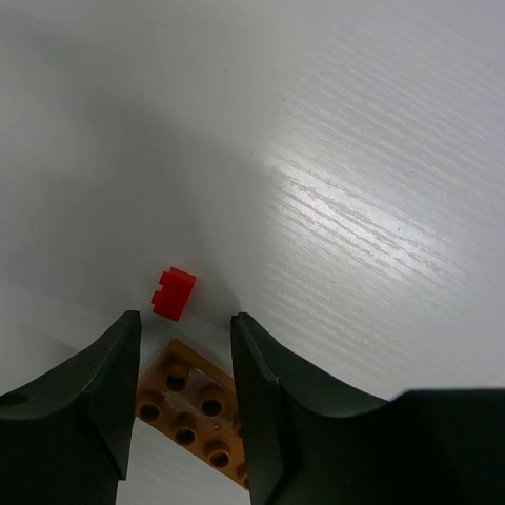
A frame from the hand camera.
Which way is the small red lego at x=169, y=300 from the fingertips, left or right, and how far?
Answer:
5 millimetres to the left
How much space is there between your fingertips and the orange-brown lego at x=186, y=399?
Answer:
roughly 31 millimetres
